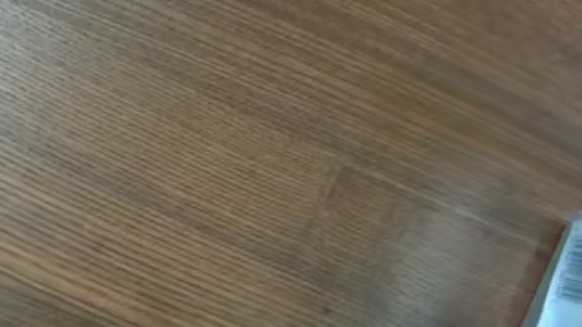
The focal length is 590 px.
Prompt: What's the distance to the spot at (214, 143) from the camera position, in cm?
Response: about 24.1 cm

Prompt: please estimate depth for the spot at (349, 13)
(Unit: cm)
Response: about 25.8 cm

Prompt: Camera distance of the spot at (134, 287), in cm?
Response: about 23.2 cm

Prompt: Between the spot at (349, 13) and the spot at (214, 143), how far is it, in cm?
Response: about 8.0 cm

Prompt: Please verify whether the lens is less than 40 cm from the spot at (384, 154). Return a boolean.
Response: true

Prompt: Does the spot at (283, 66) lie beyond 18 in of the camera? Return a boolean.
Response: false

